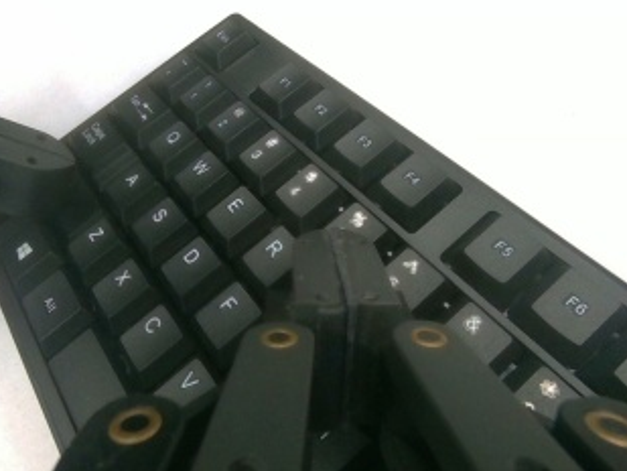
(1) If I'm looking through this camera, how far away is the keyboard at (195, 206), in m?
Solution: around 0.129 metres
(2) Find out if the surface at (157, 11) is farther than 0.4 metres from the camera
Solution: no
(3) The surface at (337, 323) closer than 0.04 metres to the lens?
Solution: no
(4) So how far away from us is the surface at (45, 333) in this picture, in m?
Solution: around 0.118 metres
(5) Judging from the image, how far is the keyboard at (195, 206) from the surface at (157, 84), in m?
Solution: around 0.061 metres
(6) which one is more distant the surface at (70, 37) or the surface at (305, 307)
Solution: the surface at (70, 37)
